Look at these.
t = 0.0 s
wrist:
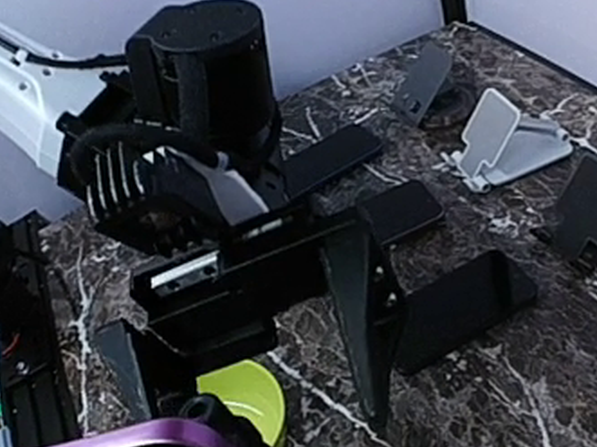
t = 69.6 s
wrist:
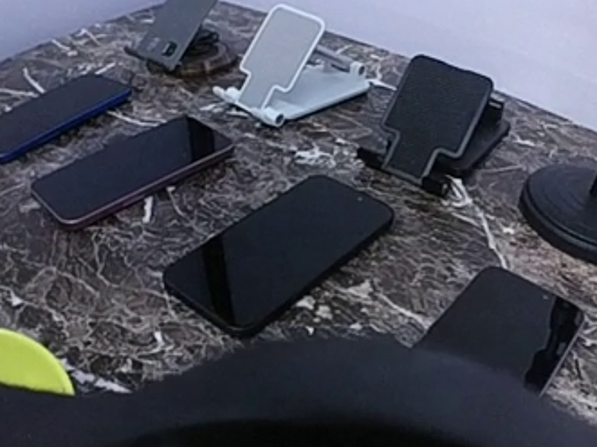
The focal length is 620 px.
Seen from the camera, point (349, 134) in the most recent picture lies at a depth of 0.506 m.
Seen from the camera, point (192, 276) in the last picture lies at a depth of 0.351 m.
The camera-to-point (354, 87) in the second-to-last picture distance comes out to 0.849 m.
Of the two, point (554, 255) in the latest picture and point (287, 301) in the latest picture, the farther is point (554, 255) in the latest picture.
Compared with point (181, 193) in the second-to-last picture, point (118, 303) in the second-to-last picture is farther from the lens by 0.441 m.
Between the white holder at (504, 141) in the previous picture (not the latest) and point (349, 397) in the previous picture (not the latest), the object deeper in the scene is the white holder at (504, 141) in the previous picture (not the latest).
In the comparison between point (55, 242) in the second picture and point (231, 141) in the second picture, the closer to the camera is point (55, 242) in the second picture.
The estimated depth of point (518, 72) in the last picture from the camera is 0.614 m.
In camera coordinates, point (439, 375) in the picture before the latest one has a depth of 0.492 m.
